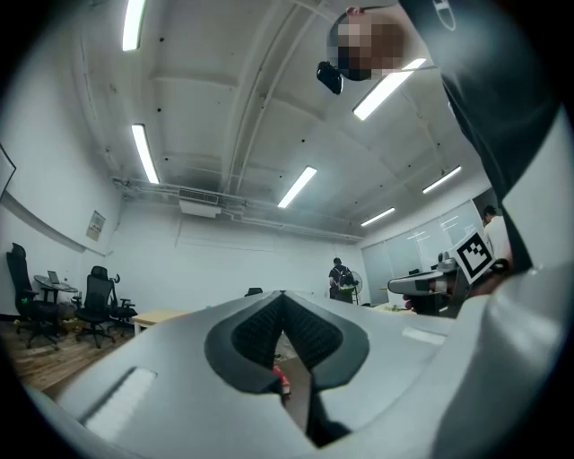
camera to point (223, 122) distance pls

1.82 meters

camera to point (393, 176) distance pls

3.29 meters

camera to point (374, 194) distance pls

4.14 meters

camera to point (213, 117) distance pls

1.70 meters

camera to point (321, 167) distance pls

3.08 meters

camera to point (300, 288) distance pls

3.76 meters

